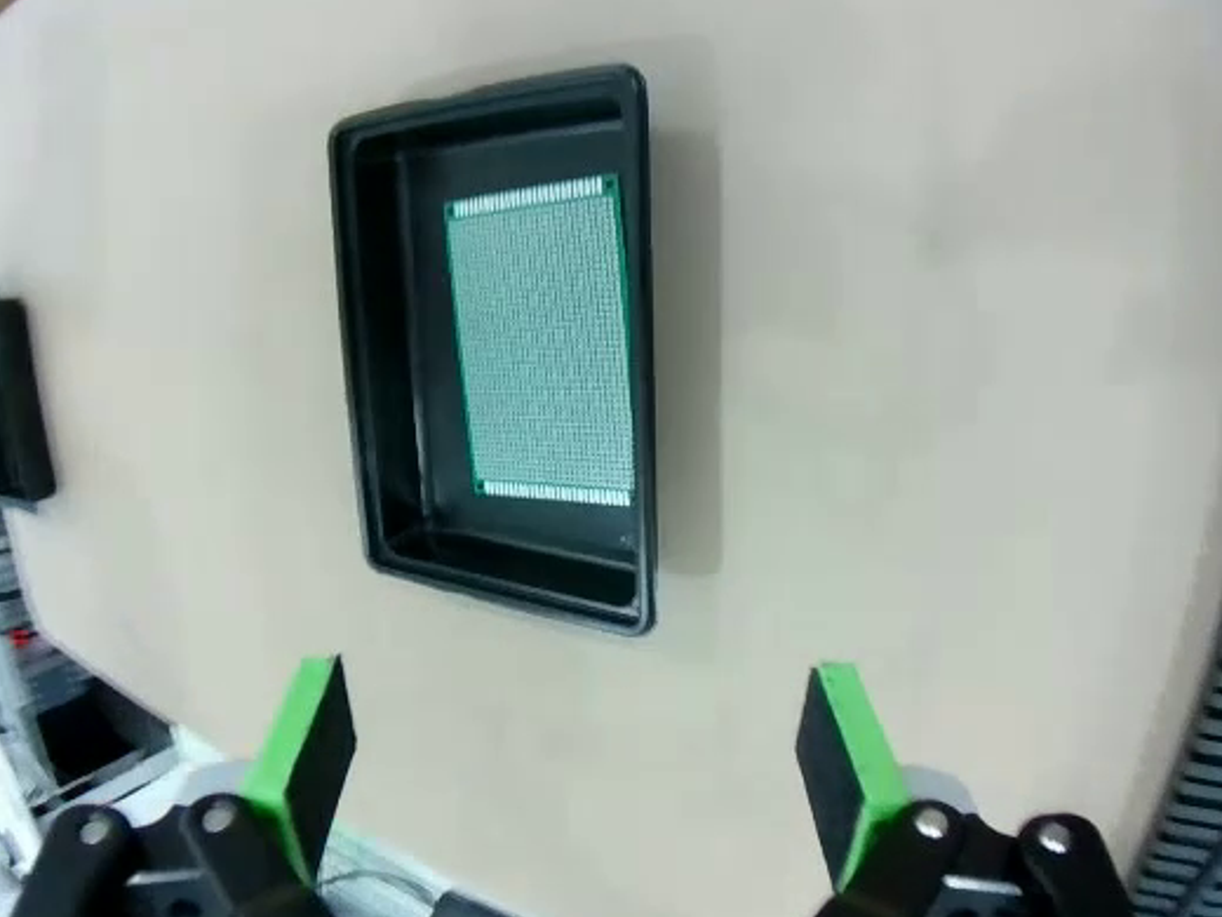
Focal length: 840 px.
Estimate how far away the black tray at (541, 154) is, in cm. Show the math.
True span ≈ 18.7 cm
Edge pixels: (487, 88), (497, 598)
Apparent span = √((497 − 487)² + (598 − 88)²) = 510 px
Depth = focal length × true span / apparent span = 840 × 18.7 / 510 = 30.8 cm
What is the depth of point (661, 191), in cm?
27.9
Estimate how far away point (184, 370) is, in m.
0.462
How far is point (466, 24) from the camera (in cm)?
30.5
